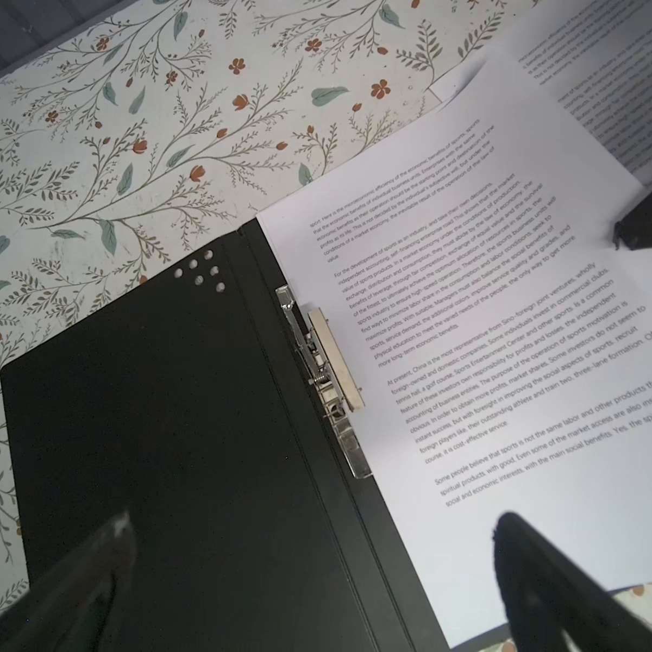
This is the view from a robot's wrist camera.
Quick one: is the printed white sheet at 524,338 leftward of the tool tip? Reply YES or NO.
NO
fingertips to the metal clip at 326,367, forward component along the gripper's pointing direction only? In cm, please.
14.9 cm
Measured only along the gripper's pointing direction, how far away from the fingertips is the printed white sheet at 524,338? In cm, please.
14.5 cm
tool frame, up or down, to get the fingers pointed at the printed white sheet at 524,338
down
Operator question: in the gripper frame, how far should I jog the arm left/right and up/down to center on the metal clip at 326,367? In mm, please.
right 12 mm and down 47 mm
